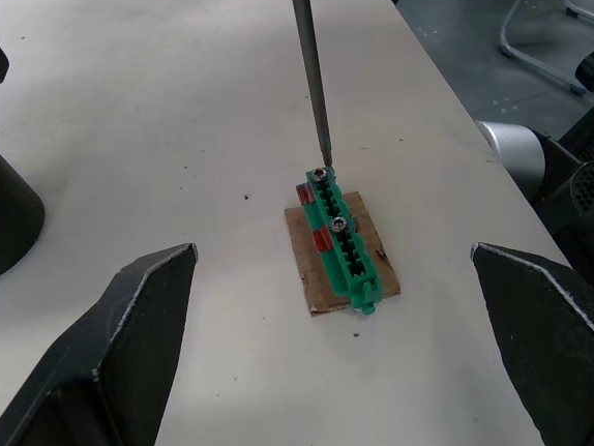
From where this photo was taken, how far away is the spot at (530, 301)?
[A] 3.8cm
[B] 7.6cm
[C] 15.4cm

[B] 7.6cm

From the camera, how far is the spot at (349, 81)?
[A] 37.7cm
[B] 18.4cm

[B] 18.4cm

What's the camera's distance to the spot at (167, 223)?
[A] 22.6cm
[B] 9.6cm
[C] 14.7cm
[D] 34.8cm

[C] 14.7cm

So which is further, the spot at (375, 128) or the spot at (379, 322)?
[A] the spot at (375, 128)
[B] the spot at (379, 322)

[A] the spot at (375, 128)

At what distance from the camera does the spot at (432, 413) appear?
[A] 17.7cm
[B] 10.3cm

[B] 10.3cm

From the camera, how far is the spot at (286, 385)?
[A] 5.3cm
[B] 11.1cm
[C] 2.5cm

[B] 11.1cm

Estimate how far the spot at (375, 128) lies from the spot at (349, 81) in the physical scene.
[A] 5.8cm
[B] 10.2cm
[C] 3.3cm
[D] 18.0cm

[C] 3.3cm

How far from the spot at (167, 223) is the spot at (286, 385)?
[A] 4.7cm
[B] 7.2cm

[B] 7.2cm

